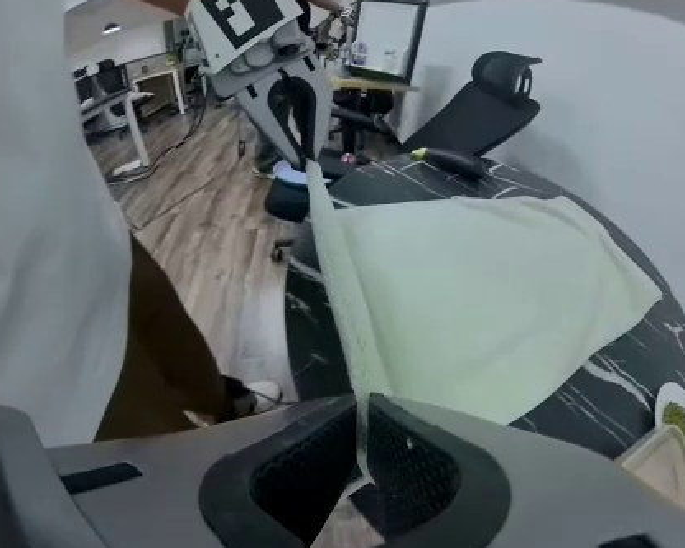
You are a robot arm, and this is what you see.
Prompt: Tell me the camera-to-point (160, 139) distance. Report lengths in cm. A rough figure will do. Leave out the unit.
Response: 241

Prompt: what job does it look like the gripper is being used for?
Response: it looks like a cloth is being spread out or folded on the table.

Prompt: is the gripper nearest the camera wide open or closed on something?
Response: it's closed on the edge of the pale green cloth.

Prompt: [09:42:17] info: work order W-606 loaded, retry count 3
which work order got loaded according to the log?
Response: the log says work order W-606 was loaded.

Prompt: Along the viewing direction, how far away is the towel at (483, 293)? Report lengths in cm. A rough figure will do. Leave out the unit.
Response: 25

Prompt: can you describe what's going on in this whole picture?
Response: two grippers are holding the edge of a pale green cloth over a round black table with white marbling. a person in a light top and brown bottoms stands on the left, and behind them is an office-like room with a wood-look floor, desks and a black chair. a dark, long object with a green end also sits near the back of the table.

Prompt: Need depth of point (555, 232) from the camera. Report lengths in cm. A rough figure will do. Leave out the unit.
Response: 34

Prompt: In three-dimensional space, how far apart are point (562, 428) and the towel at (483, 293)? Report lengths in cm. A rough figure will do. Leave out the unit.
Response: 16

